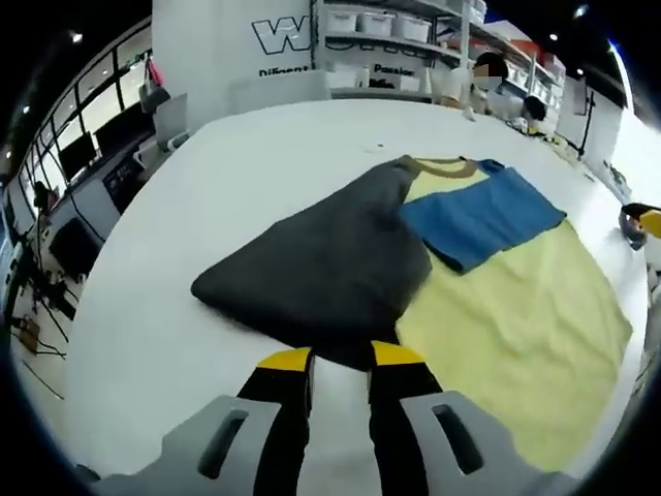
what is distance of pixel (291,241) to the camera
Around 17.1 centimetres.
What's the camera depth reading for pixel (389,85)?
Around 161.2 centimetres.
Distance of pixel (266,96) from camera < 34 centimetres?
No.
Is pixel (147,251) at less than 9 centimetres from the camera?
No.
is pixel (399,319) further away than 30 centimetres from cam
No.
